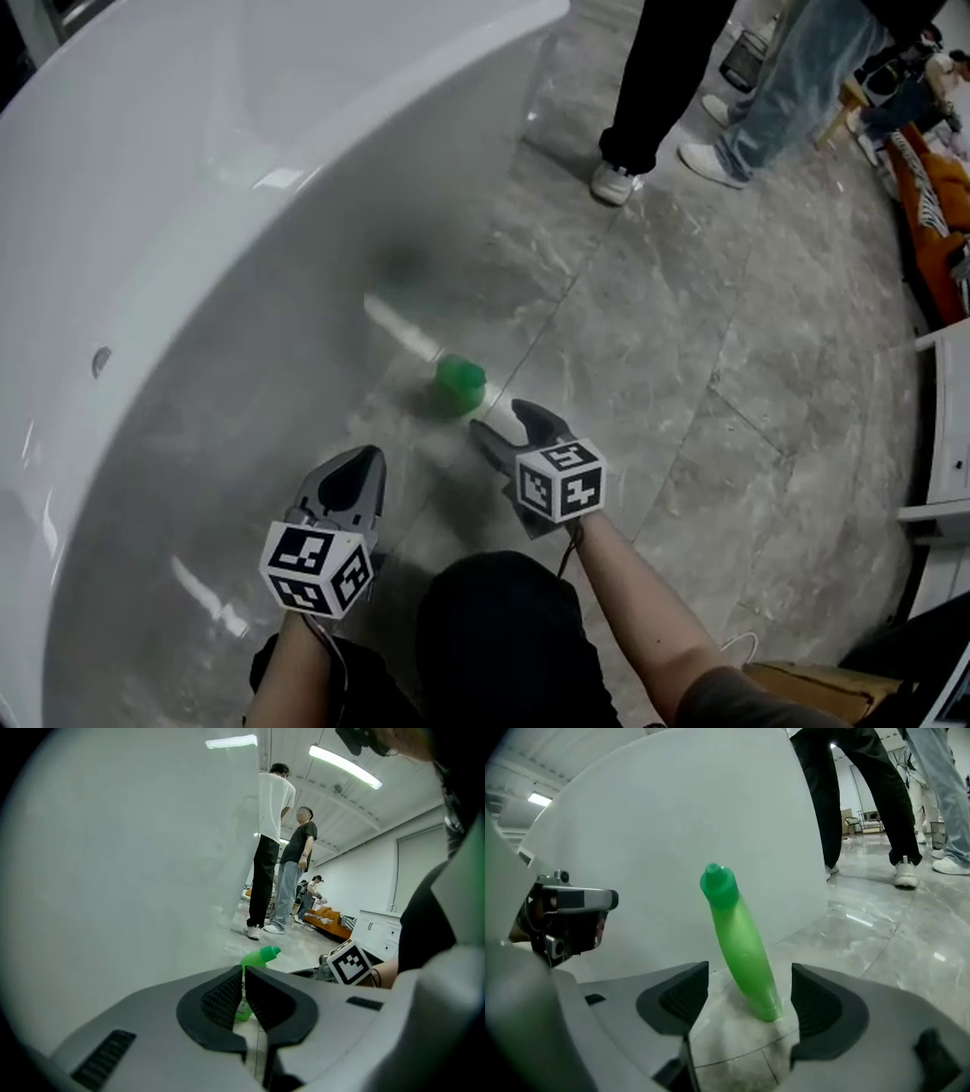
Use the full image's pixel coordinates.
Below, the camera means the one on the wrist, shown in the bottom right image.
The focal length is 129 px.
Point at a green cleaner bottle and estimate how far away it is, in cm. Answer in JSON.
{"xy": [740, 938], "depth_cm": 11.4}
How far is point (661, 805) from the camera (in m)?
0.166
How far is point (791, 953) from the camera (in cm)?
28.3
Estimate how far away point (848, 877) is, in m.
0.567
